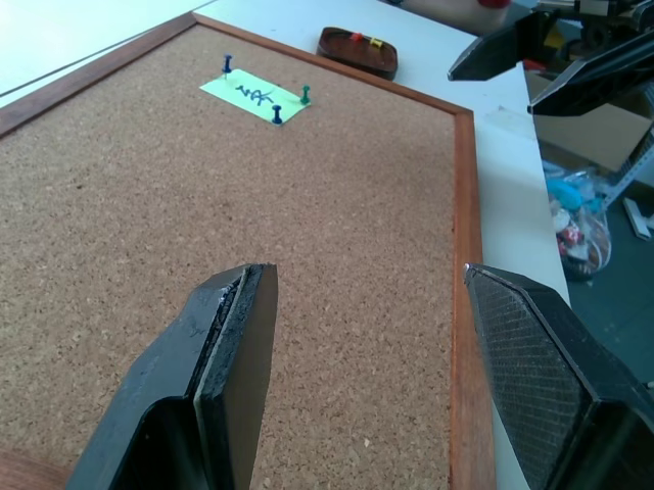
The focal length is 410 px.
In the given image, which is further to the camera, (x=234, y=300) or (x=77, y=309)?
(x=77, y=309)

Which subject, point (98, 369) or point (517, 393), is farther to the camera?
point (98, 369)

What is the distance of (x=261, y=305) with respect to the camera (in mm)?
84

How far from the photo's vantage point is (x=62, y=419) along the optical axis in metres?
0.138

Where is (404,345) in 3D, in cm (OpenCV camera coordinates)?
(3.7, 4.7, 19.3)

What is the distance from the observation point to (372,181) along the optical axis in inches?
10.99

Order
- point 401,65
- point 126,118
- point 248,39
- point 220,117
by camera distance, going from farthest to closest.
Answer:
point 401,65 > point 248,39 > point 220,117 > point 126,118

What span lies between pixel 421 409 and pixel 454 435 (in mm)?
16

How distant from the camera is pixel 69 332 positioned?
158 millimetres

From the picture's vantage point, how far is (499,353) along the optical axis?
86 millimetres

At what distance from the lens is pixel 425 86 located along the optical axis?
1.439ft

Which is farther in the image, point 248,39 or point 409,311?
point 248,39

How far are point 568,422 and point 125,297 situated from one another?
16.8cm

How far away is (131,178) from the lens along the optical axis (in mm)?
225

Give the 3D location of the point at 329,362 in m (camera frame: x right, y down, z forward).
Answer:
(0.002, 0.051, 0.177)

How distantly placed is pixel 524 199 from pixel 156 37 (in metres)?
0.337

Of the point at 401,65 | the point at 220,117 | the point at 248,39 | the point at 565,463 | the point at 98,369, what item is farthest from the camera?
the point at 401,65

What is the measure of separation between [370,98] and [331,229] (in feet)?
0.609

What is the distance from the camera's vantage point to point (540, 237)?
0.294 metres

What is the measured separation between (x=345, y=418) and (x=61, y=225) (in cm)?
15.9

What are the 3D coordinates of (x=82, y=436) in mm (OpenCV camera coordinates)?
(-82, 64, 136)

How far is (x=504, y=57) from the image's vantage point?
281 millimetres

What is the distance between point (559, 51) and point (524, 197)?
0.109 metres
